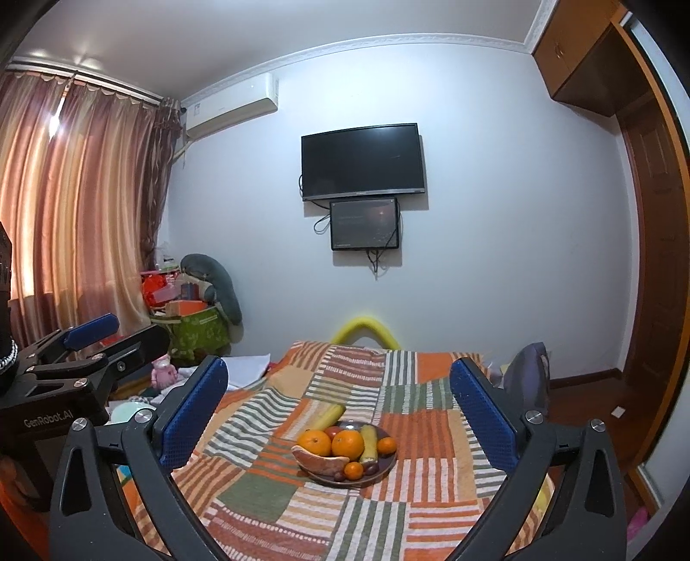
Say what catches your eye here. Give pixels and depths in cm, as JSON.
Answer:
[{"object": "grapefruit wedge", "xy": [317, 465], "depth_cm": 38.0}, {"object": "dark round plate", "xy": [387, 469], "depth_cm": 38.5}, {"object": "table", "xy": [268, 488], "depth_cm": 35.2}]

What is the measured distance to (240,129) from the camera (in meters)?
1.677

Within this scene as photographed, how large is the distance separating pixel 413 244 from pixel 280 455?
51.25 inches

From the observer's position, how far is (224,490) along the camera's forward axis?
0.325 metres

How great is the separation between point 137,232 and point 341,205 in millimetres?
1595

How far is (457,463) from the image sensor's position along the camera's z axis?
0.378 m

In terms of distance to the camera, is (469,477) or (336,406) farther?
(336,406)

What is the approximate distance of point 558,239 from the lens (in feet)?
3.950

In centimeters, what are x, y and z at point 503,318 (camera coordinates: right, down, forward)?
(100.3, 19.6, 137.7)

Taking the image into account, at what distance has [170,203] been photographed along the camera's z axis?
1944mm

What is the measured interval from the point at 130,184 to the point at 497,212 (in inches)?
100.06

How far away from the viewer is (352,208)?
1.463 metres

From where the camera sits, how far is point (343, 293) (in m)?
1.631

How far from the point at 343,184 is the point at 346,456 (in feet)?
4.528

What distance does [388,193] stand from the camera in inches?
55.57

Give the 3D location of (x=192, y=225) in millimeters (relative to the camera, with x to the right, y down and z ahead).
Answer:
(-1164, -492, 1887)

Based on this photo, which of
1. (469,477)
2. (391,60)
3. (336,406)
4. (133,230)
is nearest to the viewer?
(469,477)

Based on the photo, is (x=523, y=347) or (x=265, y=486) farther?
(x=523, y=347)
